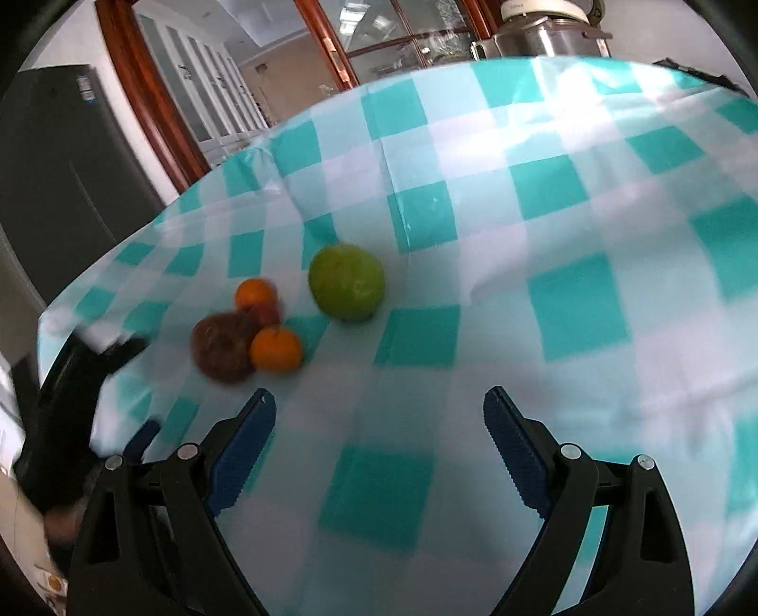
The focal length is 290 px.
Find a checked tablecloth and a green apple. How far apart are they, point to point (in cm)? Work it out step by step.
Checked tablecloth: at (559, 199), depth ≈ 17.8 cm
Green apple: at (346, 282), depth ≈ 21.0 cm
Gap across the image ≈ 17.2 cm
Depth gap = 21.0 - 17.8 = 3.2 cm
Distance = sqrt(gap across the image^2 + depth gap^2) = sqrt(17.2^2 + 3.2^2) = 17.5 cm
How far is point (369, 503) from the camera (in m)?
0.131
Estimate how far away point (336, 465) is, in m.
0.154
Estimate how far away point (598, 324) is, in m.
0.128
